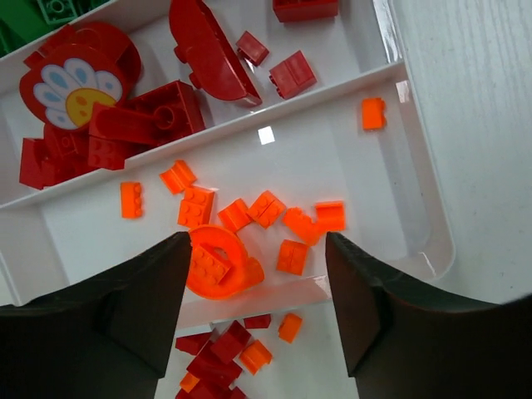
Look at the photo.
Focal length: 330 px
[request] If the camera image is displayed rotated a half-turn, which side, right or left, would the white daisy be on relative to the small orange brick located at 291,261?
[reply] Right.
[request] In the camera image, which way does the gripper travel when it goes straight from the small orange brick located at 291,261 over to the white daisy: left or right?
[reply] Left.
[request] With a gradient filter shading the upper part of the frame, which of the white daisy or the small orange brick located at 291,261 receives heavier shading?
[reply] The white daisy.
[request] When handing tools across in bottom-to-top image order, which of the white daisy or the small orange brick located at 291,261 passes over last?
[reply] The white daisy.
